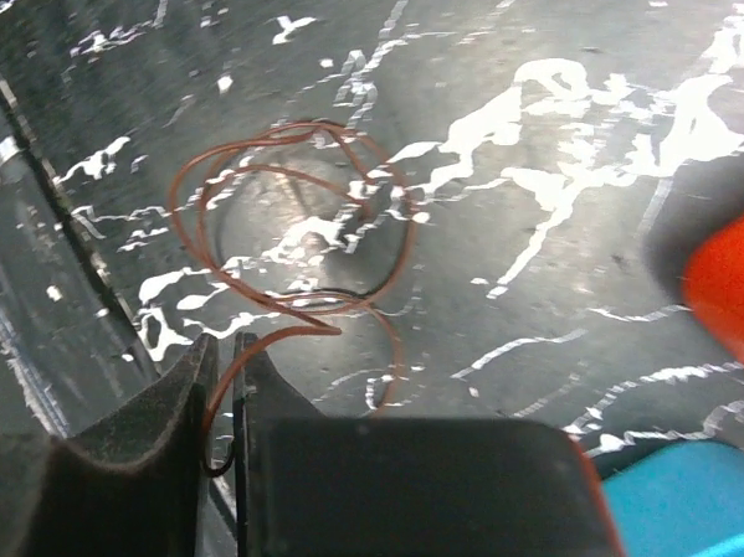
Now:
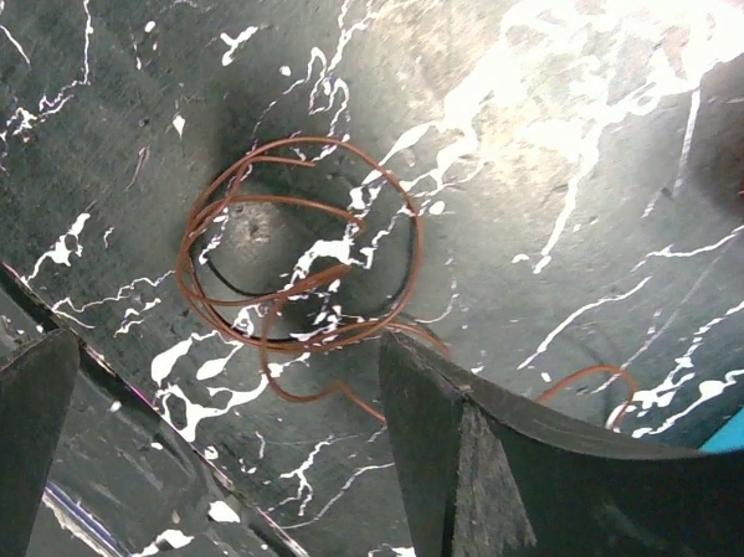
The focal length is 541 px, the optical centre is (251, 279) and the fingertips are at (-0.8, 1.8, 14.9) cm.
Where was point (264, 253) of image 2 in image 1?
[263, 215]
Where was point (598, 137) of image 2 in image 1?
[575, 195]
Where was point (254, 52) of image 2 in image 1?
[304, 39]
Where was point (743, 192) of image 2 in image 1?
[681, 278]
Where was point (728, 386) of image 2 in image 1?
[627, 445]
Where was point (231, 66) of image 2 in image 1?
[281, 46]
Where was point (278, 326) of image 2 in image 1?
[258, 282]
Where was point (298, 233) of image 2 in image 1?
[298, 206]
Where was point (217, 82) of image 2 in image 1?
[265, 56]
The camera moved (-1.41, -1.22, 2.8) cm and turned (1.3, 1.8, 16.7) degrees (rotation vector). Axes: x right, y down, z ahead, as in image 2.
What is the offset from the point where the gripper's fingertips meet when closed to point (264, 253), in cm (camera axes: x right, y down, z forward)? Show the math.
Match in image 1: (263, 215)
Lens distortion: small
Without the rotation = (263, 215) rotated by (-1.3, -1.8, -16.7) degrees = (229, 229)
Shift in x = 229 - 264 = -35 px
Pixels from centre = 229 - 251 = -22 px
Depth = (focal length × move right - pixels from centre × move ahead) / shift = (541 × (-1.41) - (-22) × 2.8) / (-35) = (-762.81 - (-61.6)) / (-35) = -701.21 / (-35) = 20.0 cm
Right of the camera = (x - centre x) × depth / focal length = (264 - 251) × 20.0 / 541 = 0.5 cm
Down from the camera = (y - centre y) × depth / focal length = (253 - 279) × 20.0 / 541 = -1.0 cm
Offset = (right, down, depth) - fingertips = (0.5, -1.0, 20.0) - (-0.8, 1.8, 14.9) = (1.3, -2.8, 5.1) cm
Would the fingertips close on that exact spot? no
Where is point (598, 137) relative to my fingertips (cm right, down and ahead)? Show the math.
Match in image 1: (575, 195)
Lens distortion: small
Without the rotation = (575, 195) rotated by (-1.3, -1.8, -16.7) degrees = (516, 124)
Shift in x = 516 - 598 = -82 px
Pixels from centre = 516 - 251 = 265 px
Depth = (focal length × move right - pixels from centre × move ahead) / shift = (541 × (-1.41) - 265 × 2.8) / (-82) = (-762.81 - 742) / (-82) = -1504.81 / (-82) = 18.4 cm
Right of the camera ≈ 12.0 cm
Down from the camera ≈ -4.9 cm
Offset = (right, down, depth) - fingertips = (12.0, -4.9, 18.4) - (-0.8, 1.8, 14.9) = (12.8, -6.7, 3.5) cm
Would the fingertips close on that exact spot? no
